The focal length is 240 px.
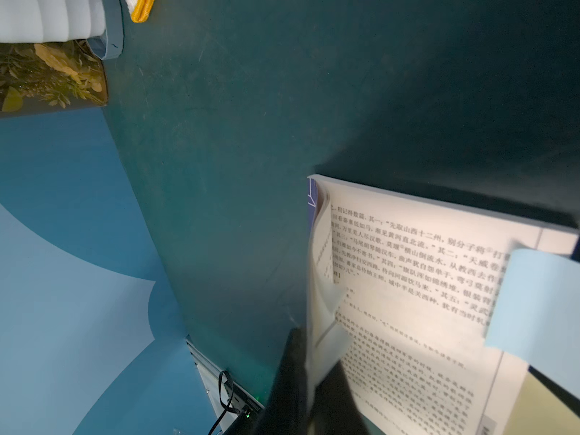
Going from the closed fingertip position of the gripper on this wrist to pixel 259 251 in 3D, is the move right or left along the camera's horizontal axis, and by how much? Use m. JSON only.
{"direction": "left", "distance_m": 0.035}

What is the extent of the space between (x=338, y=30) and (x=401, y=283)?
0.138 metres

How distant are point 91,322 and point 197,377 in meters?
0.292

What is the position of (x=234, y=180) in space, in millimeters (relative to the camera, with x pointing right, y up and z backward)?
(-54, 34, -241)

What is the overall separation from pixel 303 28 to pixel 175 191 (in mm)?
286

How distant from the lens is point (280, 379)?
7.6 cm

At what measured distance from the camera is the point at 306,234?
0.194m

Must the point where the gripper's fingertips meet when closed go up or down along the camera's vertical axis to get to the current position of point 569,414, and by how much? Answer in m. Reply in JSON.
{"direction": "down", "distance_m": 0.034}

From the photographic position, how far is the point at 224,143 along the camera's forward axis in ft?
0.762

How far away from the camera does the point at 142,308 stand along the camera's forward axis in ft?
1.929

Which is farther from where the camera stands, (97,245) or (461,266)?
(97,245)

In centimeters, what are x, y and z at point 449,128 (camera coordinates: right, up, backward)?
(7.3, 3.8, -10.7)

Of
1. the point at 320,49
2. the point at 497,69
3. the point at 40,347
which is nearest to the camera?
the point at 497,69

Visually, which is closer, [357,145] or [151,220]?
[357,145]

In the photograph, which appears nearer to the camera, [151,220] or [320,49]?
[320,49]

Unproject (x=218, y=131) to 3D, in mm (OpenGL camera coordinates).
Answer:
(-68, 77, -235)

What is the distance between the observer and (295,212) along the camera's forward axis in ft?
0.639

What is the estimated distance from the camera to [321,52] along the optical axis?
0.137m

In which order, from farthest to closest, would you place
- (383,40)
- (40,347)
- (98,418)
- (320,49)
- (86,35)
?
1. (98,418)
2. (40,347)
3. (86,35)
4. (320,49)
5. (383,40)

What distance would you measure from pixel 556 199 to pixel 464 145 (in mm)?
38

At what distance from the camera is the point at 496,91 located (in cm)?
9.2

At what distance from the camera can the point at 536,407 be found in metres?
0.115

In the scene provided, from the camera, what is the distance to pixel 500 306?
0.366 ft

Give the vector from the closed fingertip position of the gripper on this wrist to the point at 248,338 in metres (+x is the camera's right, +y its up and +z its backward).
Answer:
(-0.060, -0.107, -0.245)

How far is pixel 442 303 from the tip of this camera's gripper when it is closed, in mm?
87

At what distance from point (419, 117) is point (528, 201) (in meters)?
0.056

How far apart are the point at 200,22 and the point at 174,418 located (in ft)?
2.620
